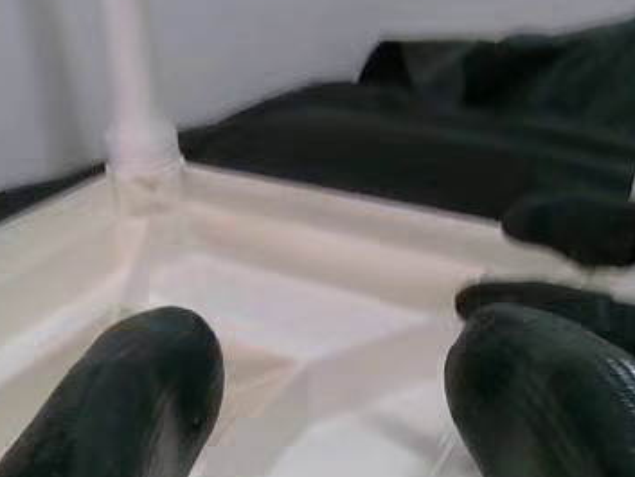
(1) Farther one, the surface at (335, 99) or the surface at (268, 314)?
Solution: I'd go with the surface at (335, 99).
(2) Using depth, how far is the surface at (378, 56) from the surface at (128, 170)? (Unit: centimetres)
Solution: approx 51.9 centimetres
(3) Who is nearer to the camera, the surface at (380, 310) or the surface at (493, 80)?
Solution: It looks like the surface at (380, 310) is nearer.
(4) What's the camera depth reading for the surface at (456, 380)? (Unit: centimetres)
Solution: Roughly 9.7 centimetres from the viewpoint.
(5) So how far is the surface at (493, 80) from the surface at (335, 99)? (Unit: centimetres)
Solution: Roughly 17.5 centimetres in a straight line.
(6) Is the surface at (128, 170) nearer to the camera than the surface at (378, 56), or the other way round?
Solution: The surface at (128, 170), it seems.
